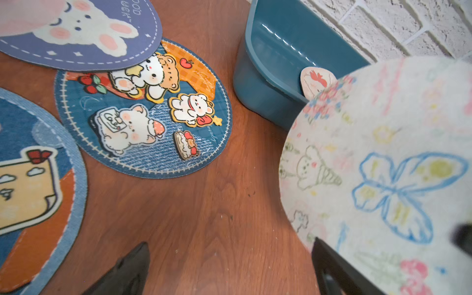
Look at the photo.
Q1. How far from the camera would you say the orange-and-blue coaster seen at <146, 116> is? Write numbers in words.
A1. Eighteen centimetres.

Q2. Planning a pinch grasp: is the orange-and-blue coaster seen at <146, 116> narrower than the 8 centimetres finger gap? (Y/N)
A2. N.

